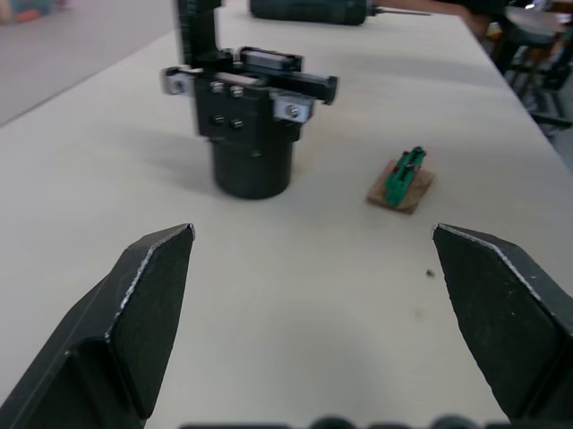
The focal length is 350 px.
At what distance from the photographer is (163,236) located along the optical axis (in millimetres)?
85

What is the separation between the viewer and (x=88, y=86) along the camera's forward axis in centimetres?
34.2

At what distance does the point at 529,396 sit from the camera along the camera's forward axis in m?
0.064

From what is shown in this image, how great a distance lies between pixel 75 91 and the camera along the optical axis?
332mm

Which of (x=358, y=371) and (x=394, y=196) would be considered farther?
(x=394, y=196)

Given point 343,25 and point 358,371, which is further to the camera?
point 343,25

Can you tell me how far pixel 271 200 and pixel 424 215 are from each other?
0.093 m

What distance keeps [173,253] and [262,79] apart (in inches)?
4.99

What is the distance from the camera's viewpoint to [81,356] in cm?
5.5

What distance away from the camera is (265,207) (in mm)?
213

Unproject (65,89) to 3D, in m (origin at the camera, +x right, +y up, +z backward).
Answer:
(-0.209, 0.117, -0.333)

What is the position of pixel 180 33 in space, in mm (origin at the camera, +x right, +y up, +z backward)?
(-53, 91, -178)

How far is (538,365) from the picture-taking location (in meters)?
0.062

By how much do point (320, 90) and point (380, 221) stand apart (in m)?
0.082

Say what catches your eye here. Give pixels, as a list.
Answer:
- electric screwdriver (309, 10)

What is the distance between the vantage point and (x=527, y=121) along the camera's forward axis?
11.95 inches

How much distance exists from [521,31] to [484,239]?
40.91 inches

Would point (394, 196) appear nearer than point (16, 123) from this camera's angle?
Yes
